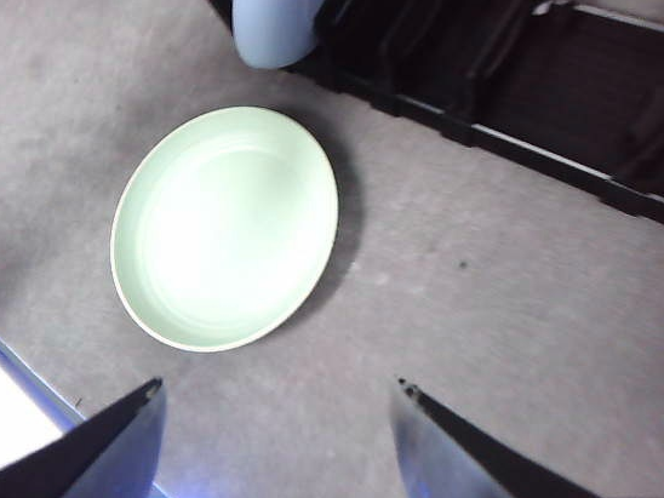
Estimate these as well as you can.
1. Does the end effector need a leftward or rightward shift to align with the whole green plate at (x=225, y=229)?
left
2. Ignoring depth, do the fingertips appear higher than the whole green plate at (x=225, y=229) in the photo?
no
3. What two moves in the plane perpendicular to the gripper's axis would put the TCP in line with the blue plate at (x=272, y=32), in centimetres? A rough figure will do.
left 1; up 10
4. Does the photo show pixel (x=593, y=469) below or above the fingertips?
below
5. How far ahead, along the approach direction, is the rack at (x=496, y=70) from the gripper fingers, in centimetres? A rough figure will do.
29
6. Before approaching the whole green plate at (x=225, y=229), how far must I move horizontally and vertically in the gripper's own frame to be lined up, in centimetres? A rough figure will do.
left 5; down 5
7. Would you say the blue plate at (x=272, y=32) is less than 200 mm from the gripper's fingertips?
no
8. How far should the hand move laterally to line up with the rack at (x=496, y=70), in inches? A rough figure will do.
right 6
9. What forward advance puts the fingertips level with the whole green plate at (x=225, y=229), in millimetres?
319
